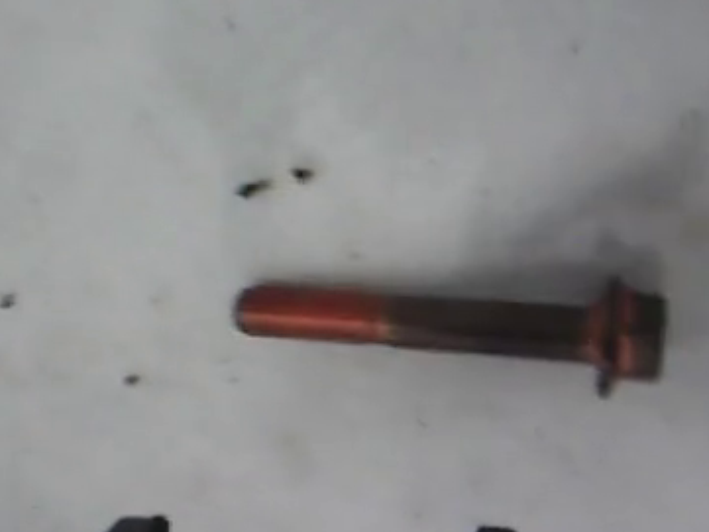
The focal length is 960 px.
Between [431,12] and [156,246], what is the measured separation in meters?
0.060

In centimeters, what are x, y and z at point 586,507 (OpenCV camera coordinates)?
(3.9, 4.1, 16.3)

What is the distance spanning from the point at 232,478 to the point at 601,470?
65 mm

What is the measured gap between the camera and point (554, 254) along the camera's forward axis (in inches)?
5.87

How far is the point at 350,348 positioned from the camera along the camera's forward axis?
0.161 m

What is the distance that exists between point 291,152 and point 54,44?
42 mm

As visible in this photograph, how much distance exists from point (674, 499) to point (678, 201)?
50mm

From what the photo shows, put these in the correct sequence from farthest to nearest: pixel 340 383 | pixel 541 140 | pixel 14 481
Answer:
pixel 14 481, pixel 340 383, pixel 541 140

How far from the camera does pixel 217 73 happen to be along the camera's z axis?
150mm

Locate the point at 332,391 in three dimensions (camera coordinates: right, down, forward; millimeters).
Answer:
(-4, 22, 165)

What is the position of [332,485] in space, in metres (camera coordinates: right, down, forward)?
(-0.004, 0.040, 0.171)

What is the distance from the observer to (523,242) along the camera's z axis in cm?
14.9

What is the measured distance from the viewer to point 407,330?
15.0cm

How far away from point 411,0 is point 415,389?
0.063 m

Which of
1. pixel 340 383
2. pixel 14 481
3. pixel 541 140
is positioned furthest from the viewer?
pixel 14 481

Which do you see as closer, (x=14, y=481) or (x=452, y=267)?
(x=452, y=267)

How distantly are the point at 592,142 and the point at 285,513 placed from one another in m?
0.086

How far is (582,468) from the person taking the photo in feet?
0.526

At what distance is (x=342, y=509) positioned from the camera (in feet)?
0.566

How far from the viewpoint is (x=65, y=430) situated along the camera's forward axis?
0.179 metres

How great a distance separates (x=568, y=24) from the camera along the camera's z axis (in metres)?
0.138

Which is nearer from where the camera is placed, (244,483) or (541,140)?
(541,140)
